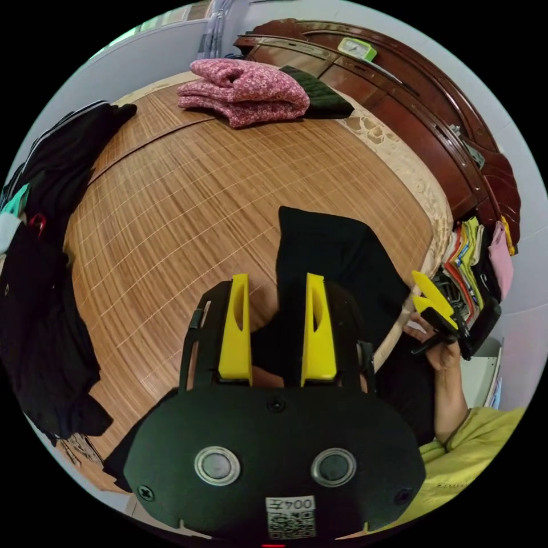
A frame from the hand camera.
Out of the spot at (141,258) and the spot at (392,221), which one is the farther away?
The spot at (392,221)
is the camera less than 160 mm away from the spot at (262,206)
No
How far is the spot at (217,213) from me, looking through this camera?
258 mm
